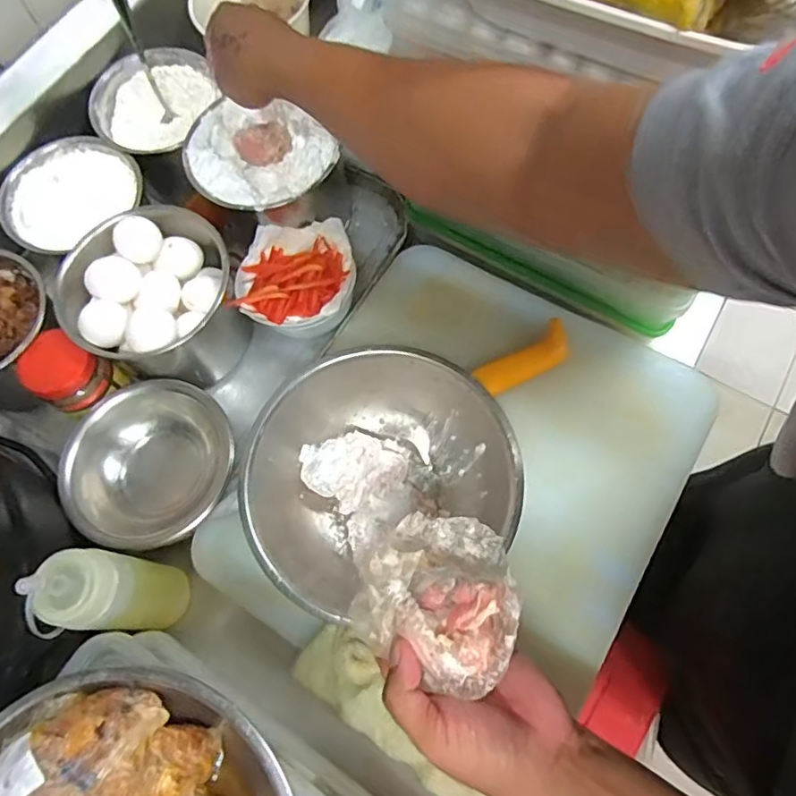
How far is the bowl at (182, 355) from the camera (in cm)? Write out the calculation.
Edge pixels: (55, 317), (247, 317)
Physical span ≈ 18.4 cm
Span in the image = 247 - 55 = 192 px
Focal length ≈ 570 px
Distance = focal length × physical span / span in the image = 570 × 18.4 / 192 = 54.6 cm
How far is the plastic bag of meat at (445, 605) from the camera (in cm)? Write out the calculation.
Edge pixels: (435, 516), (435, 694)
Physical span ≈ 10.9 cm
Span in the image = 694 - 516 = 178 px
Distance = focal length × physical span / span in the image = 570 × 10.9 / 178 = 34.9 cm
